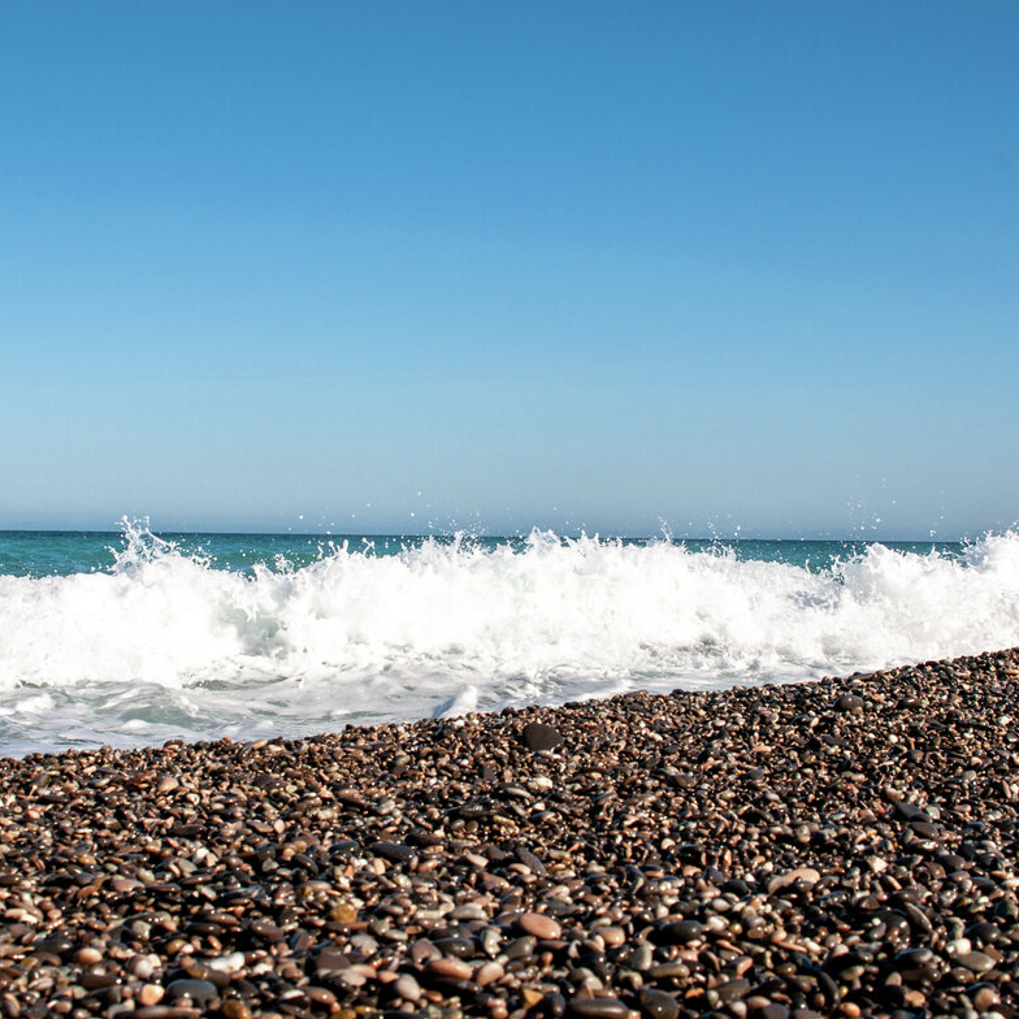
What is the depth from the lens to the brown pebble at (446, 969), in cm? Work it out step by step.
Opposite edges: (425, 967), (473, 972)
Physical size across the line of sight ≈ 15.1 cm
Size in pixels = √((473 − 425)² + (972 − 967)²) = 48 px
Focal length ≈ 1050 px
Distance from the camera = focal length × physical size / size in pixels = 1050 × 15.1 / 48 = 330.3 cm
